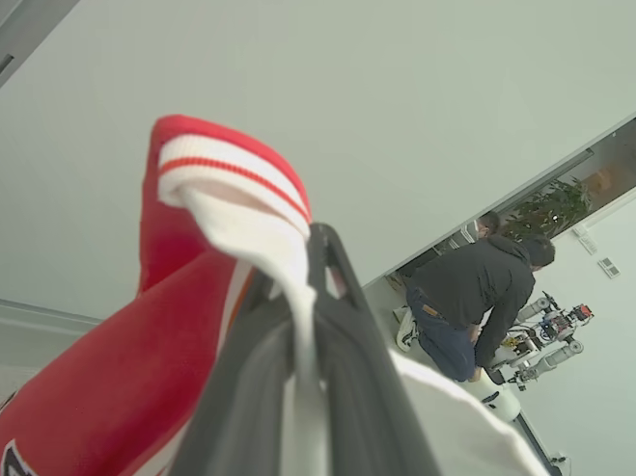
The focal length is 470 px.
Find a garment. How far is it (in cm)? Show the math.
Pixel: (475, 280)
Edge pixels: (448, 321), (528, 257)
Apparent size = √((528 - 448)² + (321 - 257)²) = 102 px
Physical size ≈ 53.4 cm
Distance = focal length × physical size / apparent size = 470 × 53.4 / 102 = 246.1 cm
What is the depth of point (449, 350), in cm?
257.7
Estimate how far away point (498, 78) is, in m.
0.81
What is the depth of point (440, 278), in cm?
251.5
